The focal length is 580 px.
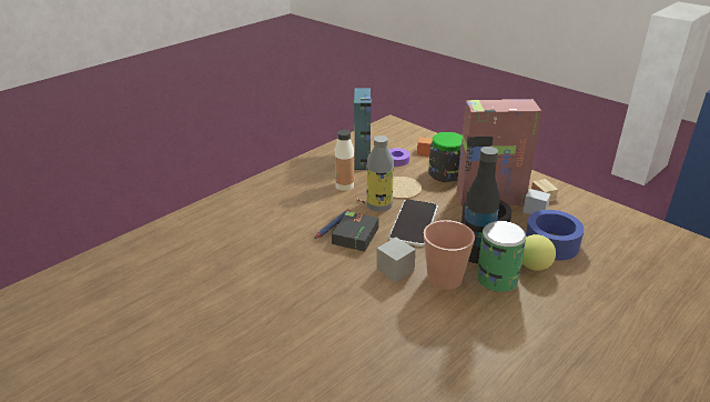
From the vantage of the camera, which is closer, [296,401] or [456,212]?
[296,401]

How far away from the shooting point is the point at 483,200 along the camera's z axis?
1.062 m

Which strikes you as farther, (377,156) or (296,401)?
(377,156)

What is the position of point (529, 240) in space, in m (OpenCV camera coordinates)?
(0.324, 0.073, 1.097)

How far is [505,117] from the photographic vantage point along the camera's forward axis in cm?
118.9

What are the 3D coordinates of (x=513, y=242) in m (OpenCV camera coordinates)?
(0.270, 0.071, 1.012)

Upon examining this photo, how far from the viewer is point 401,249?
109.2 centimetres

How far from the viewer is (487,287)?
3.510 feet

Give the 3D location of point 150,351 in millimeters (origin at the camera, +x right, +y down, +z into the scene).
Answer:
(-335, 246, 947)

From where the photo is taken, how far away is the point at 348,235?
1.167 metres

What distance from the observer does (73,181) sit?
259.0cm

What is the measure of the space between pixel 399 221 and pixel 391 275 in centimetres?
17.8

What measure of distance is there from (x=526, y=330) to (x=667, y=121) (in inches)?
71.67

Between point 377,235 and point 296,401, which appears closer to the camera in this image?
point 296,401

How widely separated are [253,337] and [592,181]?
6.665 ft

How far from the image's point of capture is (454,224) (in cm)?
108.2

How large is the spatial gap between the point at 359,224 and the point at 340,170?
18.5cm

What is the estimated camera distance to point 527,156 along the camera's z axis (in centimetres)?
123.9

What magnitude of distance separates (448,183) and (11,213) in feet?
6.332

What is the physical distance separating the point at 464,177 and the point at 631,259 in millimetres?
358

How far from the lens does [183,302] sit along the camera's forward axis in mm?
1044
